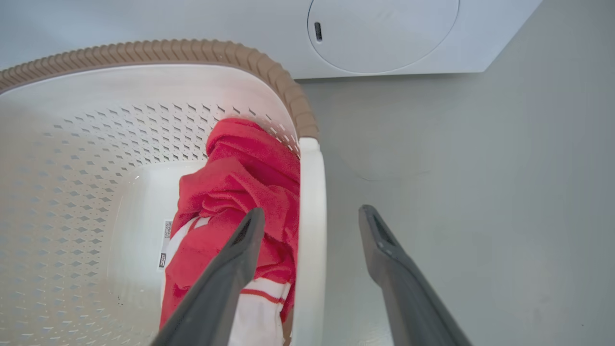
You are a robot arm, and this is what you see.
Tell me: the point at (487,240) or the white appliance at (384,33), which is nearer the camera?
white appliance at (384,33)
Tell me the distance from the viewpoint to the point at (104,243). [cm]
24.6
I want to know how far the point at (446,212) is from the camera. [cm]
22.9
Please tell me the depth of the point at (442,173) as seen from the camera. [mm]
235
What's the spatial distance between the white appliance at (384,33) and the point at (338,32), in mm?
34
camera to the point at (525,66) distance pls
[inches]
9.2
